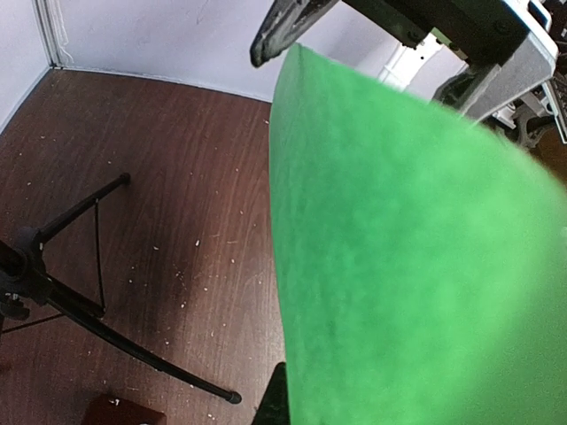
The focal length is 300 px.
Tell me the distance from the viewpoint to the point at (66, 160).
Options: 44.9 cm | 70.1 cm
44.9 cm
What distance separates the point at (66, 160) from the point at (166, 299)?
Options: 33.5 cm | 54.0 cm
33.5 cm
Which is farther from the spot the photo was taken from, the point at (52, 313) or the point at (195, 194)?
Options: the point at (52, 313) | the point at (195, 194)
the point at (195, 194)
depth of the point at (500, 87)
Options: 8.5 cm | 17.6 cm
8.5 cm
